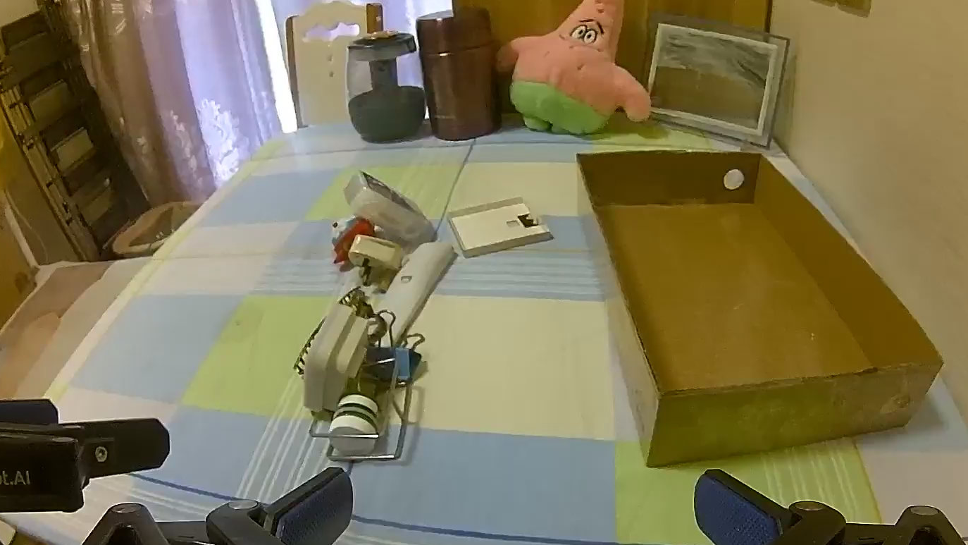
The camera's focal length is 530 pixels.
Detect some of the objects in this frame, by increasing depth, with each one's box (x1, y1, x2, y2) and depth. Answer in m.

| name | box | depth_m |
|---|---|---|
| brown cardboard box | [578, 150, 942, 467] | 0.403 |
| white remote control | [376, 242, 457, 345] | 0.439 |
| brown metal canister | [416, 7, 500, 140] | 0.647 |
| silver picture frame | [645, 14, 790, 147] | 0.650 |
| dark glass jar | [347, 31, 426, 142] | 0.710 |
| white chair | [286, 1, 383, 127] | 1.290 |

